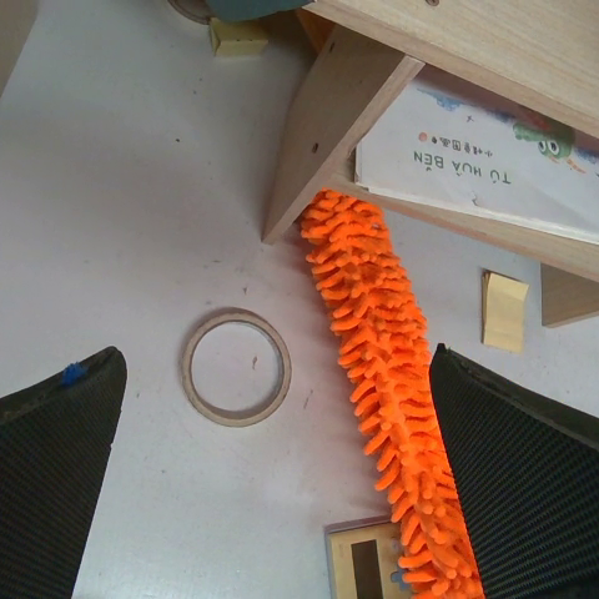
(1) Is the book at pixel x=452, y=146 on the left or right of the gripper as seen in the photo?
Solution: From what I can see, right.
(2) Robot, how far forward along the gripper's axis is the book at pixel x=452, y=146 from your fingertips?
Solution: Around 0.239 m to go.
